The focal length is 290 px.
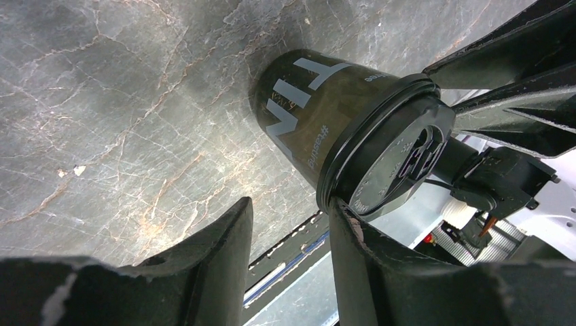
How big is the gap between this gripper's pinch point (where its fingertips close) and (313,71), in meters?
0.074

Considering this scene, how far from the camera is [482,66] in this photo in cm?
18.0

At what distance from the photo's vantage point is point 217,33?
16.2 cm

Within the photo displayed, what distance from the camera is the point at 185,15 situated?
146mm

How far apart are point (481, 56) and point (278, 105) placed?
12.5cm

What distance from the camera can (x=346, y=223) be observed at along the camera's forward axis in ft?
0.336

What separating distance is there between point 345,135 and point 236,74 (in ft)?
0.300

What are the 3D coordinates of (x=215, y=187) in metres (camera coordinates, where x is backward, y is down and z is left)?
(-0.227, 0.018, 0.060)

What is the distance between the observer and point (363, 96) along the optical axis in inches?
5.34

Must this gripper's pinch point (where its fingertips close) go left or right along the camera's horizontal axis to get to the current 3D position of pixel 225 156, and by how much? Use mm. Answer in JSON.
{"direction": "left", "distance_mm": 47}

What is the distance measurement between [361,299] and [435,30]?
31.2cm

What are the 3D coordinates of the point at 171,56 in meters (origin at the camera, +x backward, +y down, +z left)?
(-0.153, -0.057, 0.063)

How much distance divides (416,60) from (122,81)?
279 millimetres

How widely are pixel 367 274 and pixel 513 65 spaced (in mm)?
188

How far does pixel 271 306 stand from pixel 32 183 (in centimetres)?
36.2

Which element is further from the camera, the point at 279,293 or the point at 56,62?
the point at 279,293

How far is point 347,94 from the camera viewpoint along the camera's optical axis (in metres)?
0.141

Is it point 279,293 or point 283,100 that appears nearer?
point 283,100

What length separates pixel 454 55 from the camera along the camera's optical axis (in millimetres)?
176

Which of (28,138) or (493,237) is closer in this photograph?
(28,138)

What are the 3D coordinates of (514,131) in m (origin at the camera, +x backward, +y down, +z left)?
(-0.178, -0.020, -0.135)

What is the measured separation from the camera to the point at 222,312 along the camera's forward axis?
8.0cm

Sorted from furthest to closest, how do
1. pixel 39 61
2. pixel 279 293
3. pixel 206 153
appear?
pixel 279 293, pixel 206 153, pixel 39 61

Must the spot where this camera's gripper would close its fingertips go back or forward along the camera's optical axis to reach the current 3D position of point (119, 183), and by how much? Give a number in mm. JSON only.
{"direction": "forward", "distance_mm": 25}

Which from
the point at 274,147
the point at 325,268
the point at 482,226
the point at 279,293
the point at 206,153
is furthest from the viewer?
the point at 482,226

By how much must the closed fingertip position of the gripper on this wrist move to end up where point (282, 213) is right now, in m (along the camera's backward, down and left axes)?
(-0.161, 0.034, 0.009)

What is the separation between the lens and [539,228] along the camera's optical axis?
346mm
